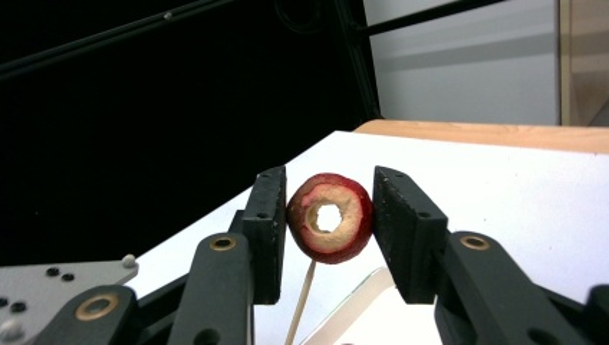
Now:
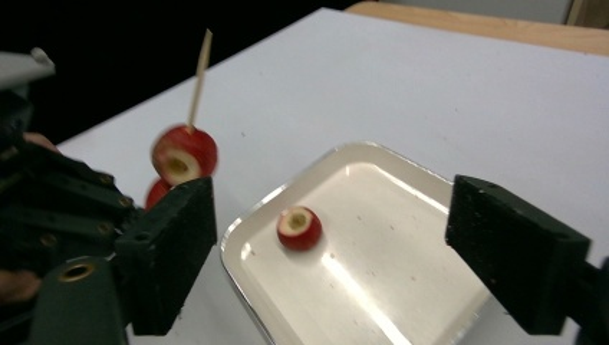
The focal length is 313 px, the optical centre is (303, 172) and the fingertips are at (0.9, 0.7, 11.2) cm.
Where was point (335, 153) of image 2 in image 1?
[373, 277]
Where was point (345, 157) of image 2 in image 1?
[383, 281]
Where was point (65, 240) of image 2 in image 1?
out of view
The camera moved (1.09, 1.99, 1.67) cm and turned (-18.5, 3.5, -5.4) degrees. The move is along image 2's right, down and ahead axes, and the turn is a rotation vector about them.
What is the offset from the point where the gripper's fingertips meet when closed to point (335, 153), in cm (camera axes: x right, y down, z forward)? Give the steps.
Same point in image 1: (373, 277)
Lens distortion: small
Without the rotation = (373, 277) rotated by (18.5, -3.5, 5.4) degrees = (345, 177)
Shift in y = 177 - 153 = 24 px
Pixels from centre = 177 - 172 = 5 px
Depth = (focal length * move down - pixels from centre * move ahead) / shift = (313 * 1.99 - 5 * 1.67) / 24 = (622.87 - 8.35) / 24 = 614.52 / 24 = 25.6 cm
Right of the camera = (x - centre x) * depth / focal length = (335 - 303) * 25.6 / 313 = 2.6 cm
Down from the camera = (y - centre y) * depth / focal length = (153 - 172) * 25.6 / 313 = -1.6 cm
From the fingertips = (right, down, depth) - fingertips = (2.6, -1.6, 25.6) - (0.9, 0.7, 11.2) = (1.7, -2.3, 14.4) cm
Between the fingers? no
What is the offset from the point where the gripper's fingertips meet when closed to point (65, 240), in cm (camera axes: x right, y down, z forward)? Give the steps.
Same point in image 1: out of view, so can't triangulate
Depth by eye: about 15.2 cm
Right of the camera: about -11.7 cm
Down from the camera: about 3.4 cm
From the fingertips = (right, down, depth) - fingertips = (-11.7, 3.4, 15.2) - (0.9, 0.7, 11.2) = (-12.6, 2.7, 4.0) cm
Between the fingers? no
